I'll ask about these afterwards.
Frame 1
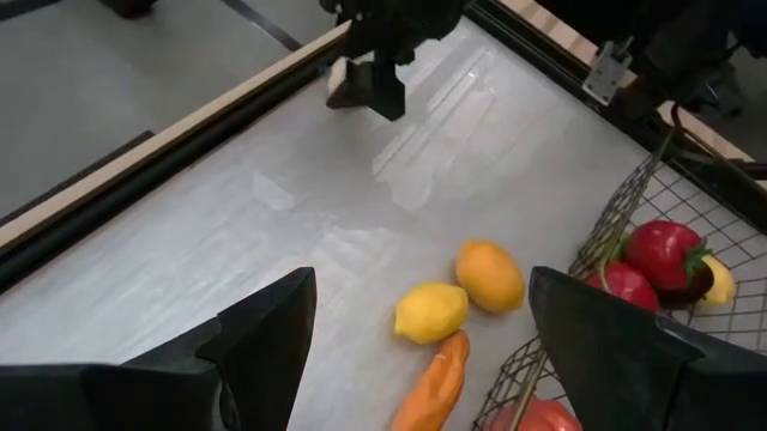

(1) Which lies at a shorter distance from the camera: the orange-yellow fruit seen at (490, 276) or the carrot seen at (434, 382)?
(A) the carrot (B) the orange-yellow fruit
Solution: A
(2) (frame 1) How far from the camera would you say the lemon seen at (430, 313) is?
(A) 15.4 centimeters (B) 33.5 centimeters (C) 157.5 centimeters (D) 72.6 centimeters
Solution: B
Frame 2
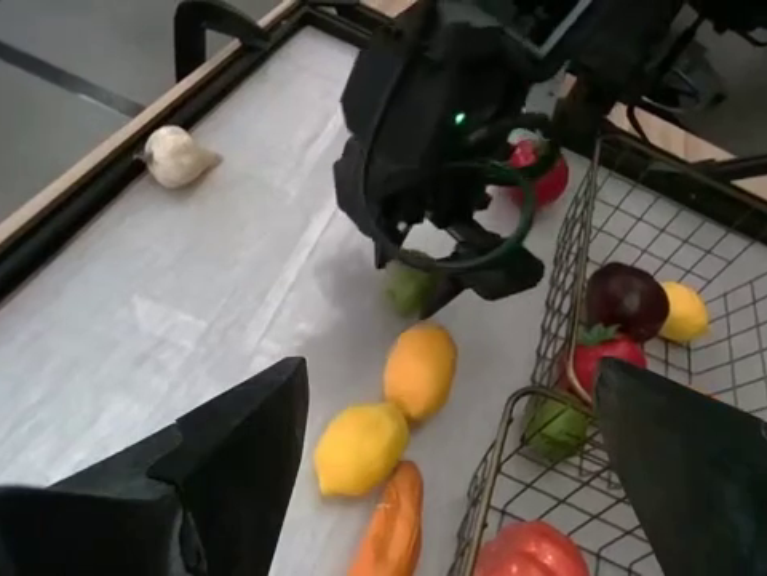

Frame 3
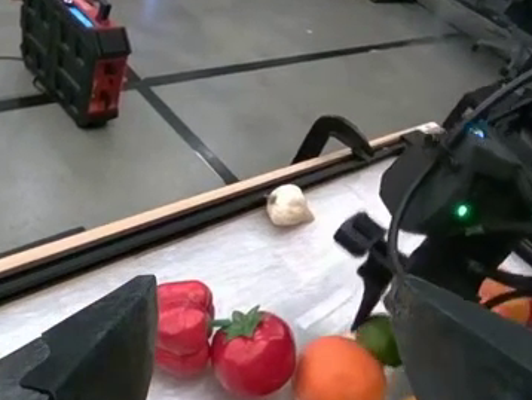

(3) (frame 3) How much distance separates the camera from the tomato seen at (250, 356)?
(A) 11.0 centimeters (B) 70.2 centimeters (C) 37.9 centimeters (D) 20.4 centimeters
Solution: C
